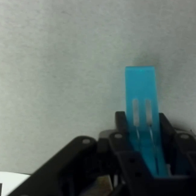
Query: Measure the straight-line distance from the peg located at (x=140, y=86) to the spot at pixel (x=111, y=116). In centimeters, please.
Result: 7.9 centimeters
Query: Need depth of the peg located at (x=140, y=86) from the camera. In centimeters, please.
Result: 15.6 centimeters
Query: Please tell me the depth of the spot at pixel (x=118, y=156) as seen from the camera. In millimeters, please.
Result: 101 millimeters
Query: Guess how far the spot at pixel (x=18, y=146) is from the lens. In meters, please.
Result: 0.236 meters
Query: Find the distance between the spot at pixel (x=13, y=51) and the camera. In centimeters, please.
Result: 18.5 centimeters
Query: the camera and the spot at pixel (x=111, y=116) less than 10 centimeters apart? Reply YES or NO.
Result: NO
